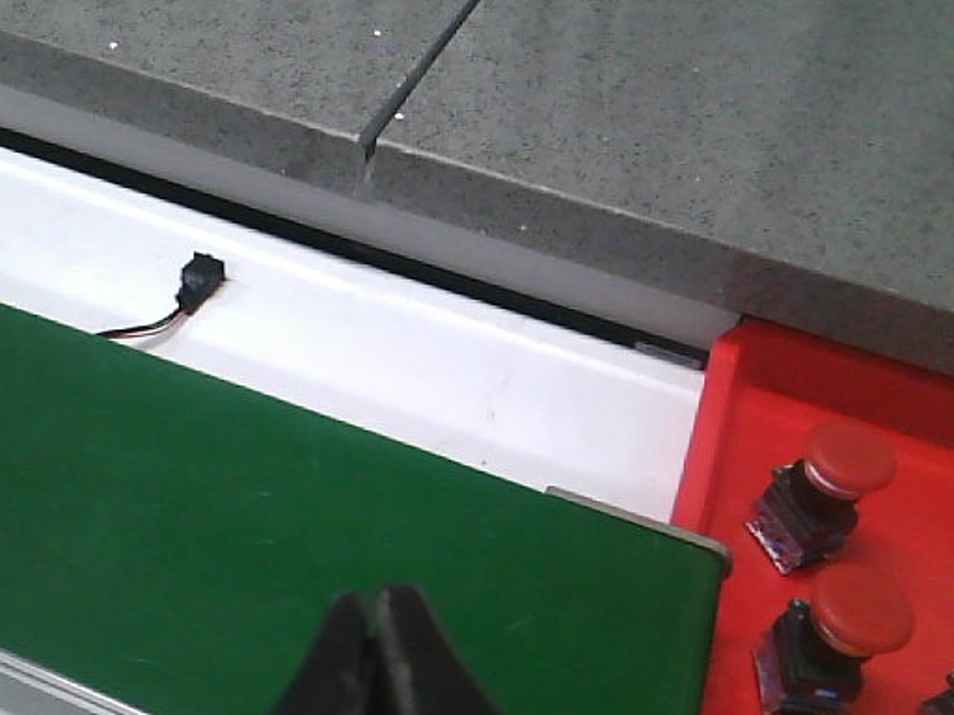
In which direction and by how much should the end effector translate sideways to align with the red button at (863, 611)?
(A) left 18.0 centimeters
(B) right 18.0 centimeters
Answer: (B) right 18.0 centimeters
Is the gripper going to be short of the red button at (863, 611) even after moving 13 centimeters in the direction it points?
(A) Yes
(B) No
Answer: (A) Yes
